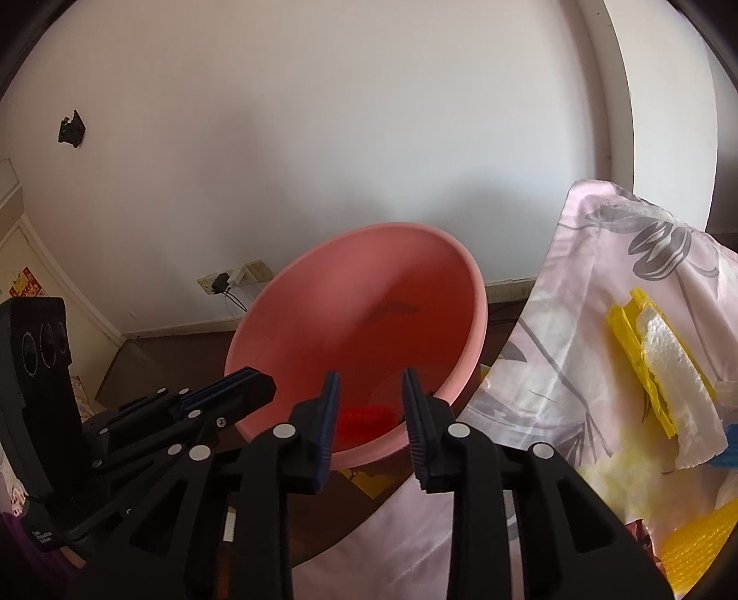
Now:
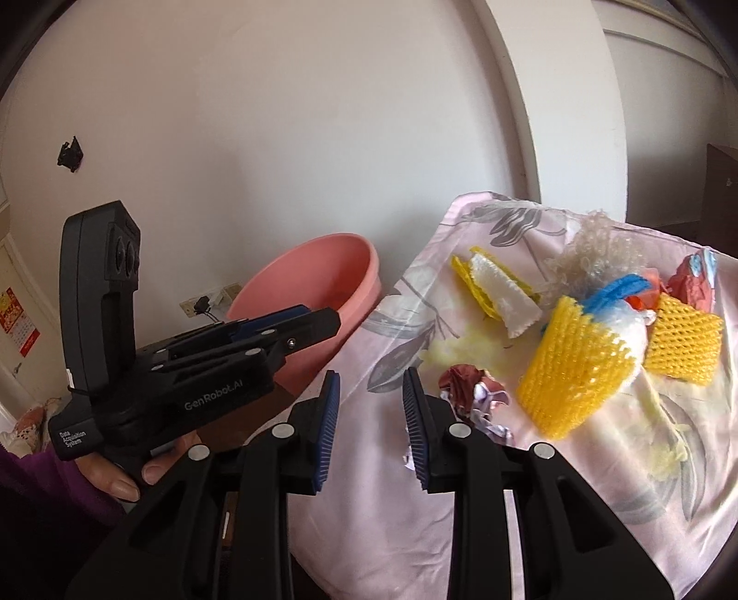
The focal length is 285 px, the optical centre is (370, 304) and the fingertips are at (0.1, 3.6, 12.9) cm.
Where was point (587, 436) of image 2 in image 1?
out of view
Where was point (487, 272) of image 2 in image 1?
[668, 352]
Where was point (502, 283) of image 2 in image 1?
[688, 378]
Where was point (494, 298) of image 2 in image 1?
[674, 402]
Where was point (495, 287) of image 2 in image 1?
[677, 383]
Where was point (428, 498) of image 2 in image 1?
out of view
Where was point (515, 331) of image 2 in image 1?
[690, 463]
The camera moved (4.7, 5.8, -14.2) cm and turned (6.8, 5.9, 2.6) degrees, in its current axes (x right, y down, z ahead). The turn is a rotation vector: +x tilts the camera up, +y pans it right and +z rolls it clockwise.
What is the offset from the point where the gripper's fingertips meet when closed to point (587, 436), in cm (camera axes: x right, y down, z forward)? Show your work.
In image 1: out of view, so can't triangulate
Depth by eye ≈ 13.0 cm
Right of the camera ≈ 14.2 cm
Down from the camera ≈ 8.7 cm
From the fingertips = (right, down, depth) - fingertips = (14.2, 8.7, 13.0) - (0.1, 3.6, 12.9) = (14.1, 5.1, 0.1) cm
Between the fingers? no
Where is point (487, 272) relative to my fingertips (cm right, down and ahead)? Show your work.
In image 1: (668, 352)
Lens distortion: too large to triangulate
Depth by eye ≈ 24.1 cm
Right of the camera ≈ 10.6 cm
Down from the camera ≈ -2.9 cm
From the fingertips = (right, down, depth) - fingertips = (10.6, -2.9, 24.1) - (0.1, 3.6, 12.9) = (10.5, -6.5, 11.2) cm
Between the fingers? no
